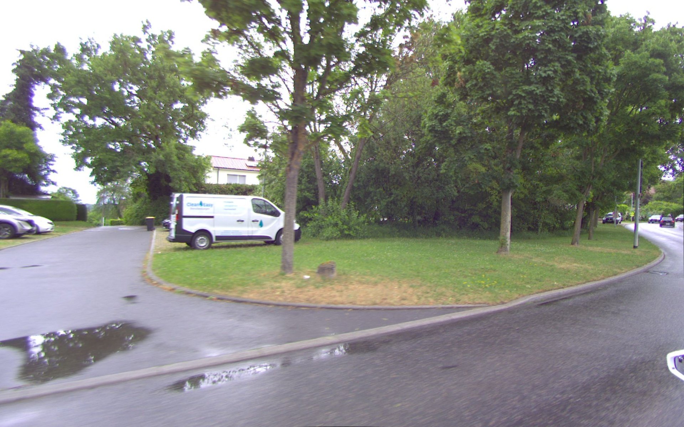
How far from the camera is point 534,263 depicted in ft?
32.5

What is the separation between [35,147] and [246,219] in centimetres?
2540

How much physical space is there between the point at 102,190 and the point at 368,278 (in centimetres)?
6627

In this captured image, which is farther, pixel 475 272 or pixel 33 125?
pixel 33 125

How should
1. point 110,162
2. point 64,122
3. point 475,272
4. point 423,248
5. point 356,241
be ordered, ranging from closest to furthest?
1. point 475,272
2. point 423,248
3. point 356,241
4. point 110,162
5. point 64,122

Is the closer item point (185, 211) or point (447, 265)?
point (447, 265)

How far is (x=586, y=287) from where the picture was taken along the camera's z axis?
7953 mm

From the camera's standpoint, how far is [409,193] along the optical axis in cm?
1775

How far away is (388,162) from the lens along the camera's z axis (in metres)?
16.0

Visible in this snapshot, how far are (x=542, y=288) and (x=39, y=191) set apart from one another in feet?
136

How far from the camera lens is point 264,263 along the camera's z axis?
8.63 meters

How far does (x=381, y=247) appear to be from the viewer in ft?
38.3

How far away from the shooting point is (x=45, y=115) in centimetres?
3338

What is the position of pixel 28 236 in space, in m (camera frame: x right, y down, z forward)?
(-15.02, 0.93, 16.68)

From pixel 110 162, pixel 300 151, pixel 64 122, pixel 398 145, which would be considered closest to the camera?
pixel 300 151

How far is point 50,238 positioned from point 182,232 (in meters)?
8.30

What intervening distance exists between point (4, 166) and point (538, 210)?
43958mm

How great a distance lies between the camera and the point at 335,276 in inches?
283

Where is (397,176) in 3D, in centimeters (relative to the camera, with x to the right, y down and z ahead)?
(273, -194, 1798)

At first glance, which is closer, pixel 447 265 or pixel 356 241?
pixel 447 265

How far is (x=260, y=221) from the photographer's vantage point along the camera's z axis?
1346 cm

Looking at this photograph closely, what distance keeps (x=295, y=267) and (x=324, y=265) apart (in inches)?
33.7

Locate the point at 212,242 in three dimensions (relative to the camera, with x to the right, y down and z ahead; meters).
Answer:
(-5.30, 1.00, 14.12)
